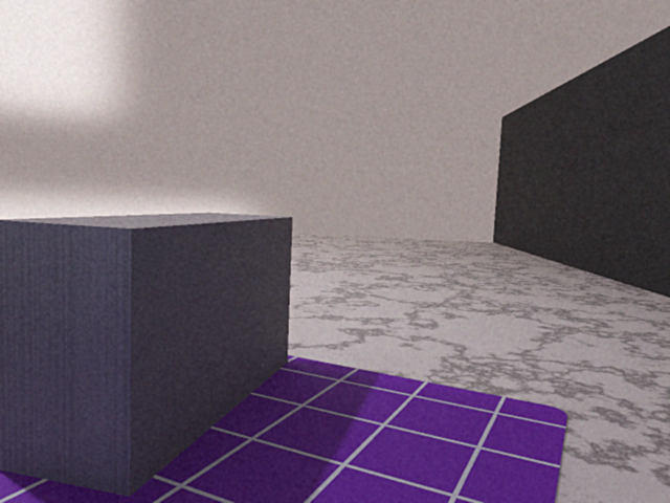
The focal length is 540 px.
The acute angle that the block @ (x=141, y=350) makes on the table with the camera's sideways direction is 76°.
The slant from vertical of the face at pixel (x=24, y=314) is 0°.
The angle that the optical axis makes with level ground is 6°.
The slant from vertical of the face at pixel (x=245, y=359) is 0°.
